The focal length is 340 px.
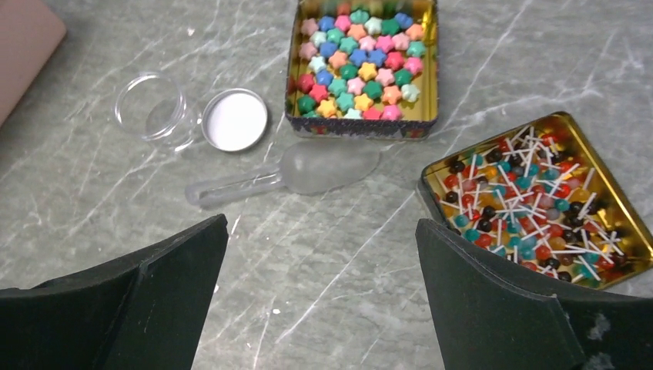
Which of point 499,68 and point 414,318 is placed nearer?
point 414,318

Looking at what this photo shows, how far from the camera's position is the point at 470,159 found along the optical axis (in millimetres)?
382

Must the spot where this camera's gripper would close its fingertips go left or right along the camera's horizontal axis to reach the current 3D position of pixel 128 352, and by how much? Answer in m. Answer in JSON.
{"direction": "left", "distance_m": 0.043}

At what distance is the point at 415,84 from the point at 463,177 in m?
0.129

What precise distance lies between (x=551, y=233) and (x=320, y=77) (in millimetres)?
317

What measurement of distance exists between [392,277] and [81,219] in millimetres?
391

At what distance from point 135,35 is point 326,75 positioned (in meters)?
0.295

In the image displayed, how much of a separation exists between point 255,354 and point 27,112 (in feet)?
1.500

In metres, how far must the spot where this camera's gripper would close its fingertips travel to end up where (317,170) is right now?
0.249

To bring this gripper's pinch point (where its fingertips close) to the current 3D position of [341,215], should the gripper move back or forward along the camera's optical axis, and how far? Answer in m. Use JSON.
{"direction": "forward", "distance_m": 0.242}

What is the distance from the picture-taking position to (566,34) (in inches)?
16.73

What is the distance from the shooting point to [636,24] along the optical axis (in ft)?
1.379

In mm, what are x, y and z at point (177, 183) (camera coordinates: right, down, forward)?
(-195, -1, 419)

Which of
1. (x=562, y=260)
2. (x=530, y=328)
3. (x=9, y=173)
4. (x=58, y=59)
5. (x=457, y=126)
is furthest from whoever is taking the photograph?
(x=58, y=59)

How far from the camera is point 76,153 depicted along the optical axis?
0.441 metres

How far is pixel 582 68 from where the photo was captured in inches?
16.21

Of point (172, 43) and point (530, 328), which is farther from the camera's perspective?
point (172, 43)

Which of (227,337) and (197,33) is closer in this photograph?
(227,337)

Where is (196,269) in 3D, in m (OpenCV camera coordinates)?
(-0.048, 0.031, 0.118)

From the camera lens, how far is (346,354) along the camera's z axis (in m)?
0.354

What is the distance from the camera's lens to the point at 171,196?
415 mm

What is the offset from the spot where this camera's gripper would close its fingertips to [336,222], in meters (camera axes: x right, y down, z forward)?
(0.010, 0.027, 0.241)

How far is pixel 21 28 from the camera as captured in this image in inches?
16.60

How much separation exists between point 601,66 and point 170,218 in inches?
22.26

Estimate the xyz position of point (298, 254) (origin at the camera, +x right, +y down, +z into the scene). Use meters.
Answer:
(-0.039, 0.082, 0.384)

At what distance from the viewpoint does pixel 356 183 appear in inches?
15.71

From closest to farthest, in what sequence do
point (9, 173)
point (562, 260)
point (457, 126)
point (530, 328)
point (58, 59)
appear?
point (530, 328) → point (562, 260) → point (457, 126) → point (9, 173) → point (58, 59)
